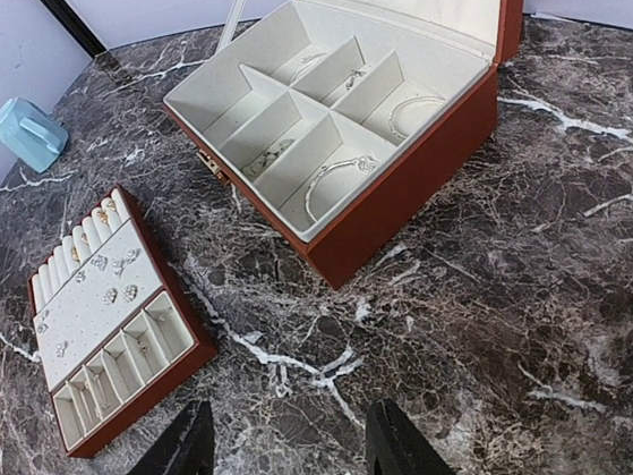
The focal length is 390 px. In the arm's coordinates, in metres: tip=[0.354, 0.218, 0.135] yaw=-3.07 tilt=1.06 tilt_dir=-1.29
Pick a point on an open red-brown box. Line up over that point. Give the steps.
Open red-brown box: pixel (412, 180)
Spot straight below the gripper: (374, 430)
Gap right in the image ≈ 0.044 m
Gap up in the image ≈ 0.135 m
Image right, in the arm's axes = (cos(yaw), sin(yaw)) = (cos(-3.07), sin(-3.07)) = (-0.997, -0.072)
Image up, in the arm's axes = (-sin(yaw), cos(yaw)) = (0.072, -0.997)
Move = gap right × image right + gap up × image up = 0.044 × (-0.997, -0.072) + 0.135 × (0.072, -0.997) = (-0.034, -0.138) m
New position = tip + move = (0.354, 0.218) + (-0.034, -0.138) = (0.320, 0.080) m
Length of the move = √((-0.034)² + (-0.138)²) = 0.142 m
Lined up before moving (within 0.02 m)? 0.142 ≥ 0.02, so no
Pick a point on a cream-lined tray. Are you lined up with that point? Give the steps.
Cream-lined tray: pixel (163, 331)
Spot straight below the gripper: (374, 430)
Gap right in the image ≈ -0.145 m
Gap up in the image ≈ 0.073 m
Image right, in the arm's axes = (cos(yaw), sin(yaw)) = (cos(-3.07), sin(-3.07)) = (-0.997, -0.072)
Image up, in the arm's axes = (-sin(yaw), cos(yaw)) = (0.072, -0.997)
Move = gap right × image right + gap up × image up = -0.145 × (-0.997, -0.072) + 0.073 × (0.072, -0.997) = (0.150, -0.062) m
New position = tip + move = (0.354, 0.218) + (0.150, -0.062) = (0.504, 0.156) m
Length of the move = √(0.150² + (-0.062)²) = 0.162 m
Lined up (within 0.02 m)? 0.162 ≥ 0.02, so no
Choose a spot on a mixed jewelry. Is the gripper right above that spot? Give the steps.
Mixed jewelry: pixel (110, 296)
Spot straight below the gripper: (374, 430)
Gap right in the image ≈ -0.196 m
Gap up in the image ≈ 0.101 m
Image right, in the arm's axes = (cos(yaw), sin(yaw)) = (cos(-3.07), sin(-3.07)) = (-0.997, -0.072)
Image up, in the arm's axes = (-sin(yaw), cos(yaw)) = (0.072, -0.997)
Move = gap right × image right + gap up × image up = -0.196 × (-0.997, -0.072) + 0.101 × (0.072, -0.997) = (0.203, -0.087) m
New position = tip + move = (0.354, 0.218) + (0.203, -0.087) = (0.557, 0.131) m
Length of the move = √(0.203² + (-0.087)²) = 0.221 m
Lined up (within 0.02 m)? 0.221 ≥ 0.02, so no
